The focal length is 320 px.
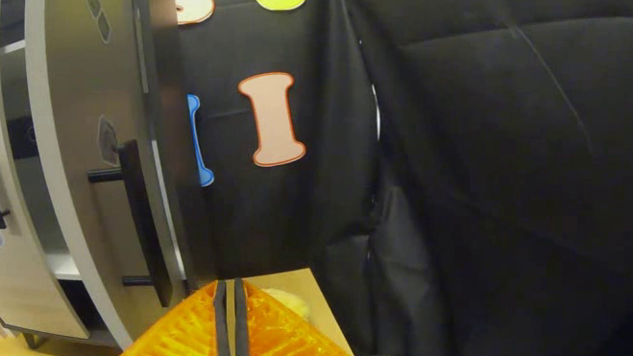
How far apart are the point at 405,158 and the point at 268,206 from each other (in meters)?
0.456

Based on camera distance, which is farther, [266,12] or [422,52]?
[266,12]

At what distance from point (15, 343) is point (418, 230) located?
1.240m

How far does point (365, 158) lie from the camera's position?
39.11 inches

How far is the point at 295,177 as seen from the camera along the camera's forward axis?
99.1 cm

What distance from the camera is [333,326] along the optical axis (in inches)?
27.74

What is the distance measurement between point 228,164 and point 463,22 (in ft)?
2.467

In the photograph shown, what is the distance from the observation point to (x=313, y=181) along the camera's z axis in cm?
102.7

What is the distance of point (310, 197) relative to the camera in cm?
103.7

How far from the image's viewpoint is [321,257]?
3.638 ft

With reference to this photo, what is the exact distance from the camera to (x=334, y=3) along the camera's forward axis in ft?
2.967

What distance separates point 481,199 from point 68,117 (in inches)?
26.42

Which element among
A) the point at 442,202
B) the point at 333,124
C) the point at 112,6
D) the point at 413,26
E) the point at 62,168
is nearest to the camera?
the point at 62,168

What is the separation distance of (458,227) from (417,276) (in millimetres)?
316

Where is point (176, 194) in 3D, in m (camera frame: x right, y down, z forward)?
(-0.183, 0.027, 0.377)

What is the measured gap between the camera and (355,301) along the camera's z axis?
3.582 feet

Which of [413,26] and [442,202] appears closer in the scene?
[413,26]

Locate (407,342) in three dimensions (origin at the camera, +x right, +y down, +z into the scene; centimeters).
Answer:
(36.6, 64.1, 91.8)

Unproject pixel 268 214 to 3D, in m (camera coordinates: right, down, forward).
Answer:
(-0.152, 0.135, 0.985)

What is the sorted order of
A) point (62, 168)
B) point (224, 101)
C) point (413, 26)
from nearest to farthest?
point (62, 168)
point (413, 26)
point (224, 101)

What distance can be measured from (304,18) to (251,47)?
22.3cm

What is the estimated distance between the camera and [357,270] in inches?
42.45

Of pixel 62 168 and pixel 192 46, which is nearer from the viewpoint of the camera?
pixel 62 168
